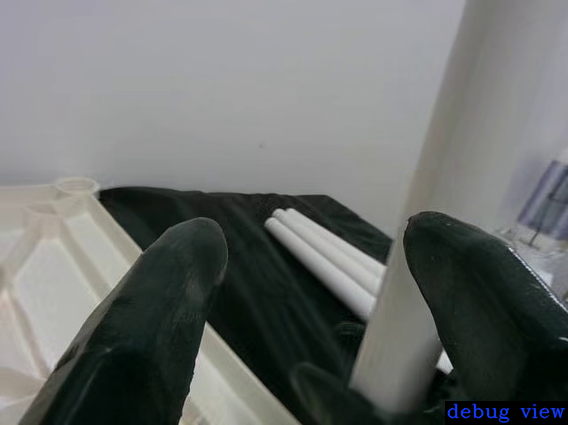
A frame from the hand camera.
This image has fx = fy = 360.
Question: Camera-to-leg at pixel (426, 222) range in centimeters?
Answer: 9.4

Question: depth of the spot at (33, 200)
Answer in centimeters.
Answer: 50.2

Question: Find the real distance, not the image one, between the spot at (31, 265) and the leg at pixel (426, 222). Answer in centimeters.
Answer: 50.6

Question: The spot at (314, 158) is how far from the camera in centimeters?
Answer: 80.3

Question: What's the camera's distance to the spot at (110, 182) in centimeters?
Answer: 55.8

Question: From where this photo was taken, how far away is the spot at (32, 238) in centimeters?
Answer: 48.9

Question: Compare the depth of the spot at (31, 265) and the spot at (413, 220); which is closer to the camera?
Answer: spot at (413, 220)

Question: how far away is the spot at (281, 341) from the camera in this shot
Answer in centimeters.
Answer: 41.2

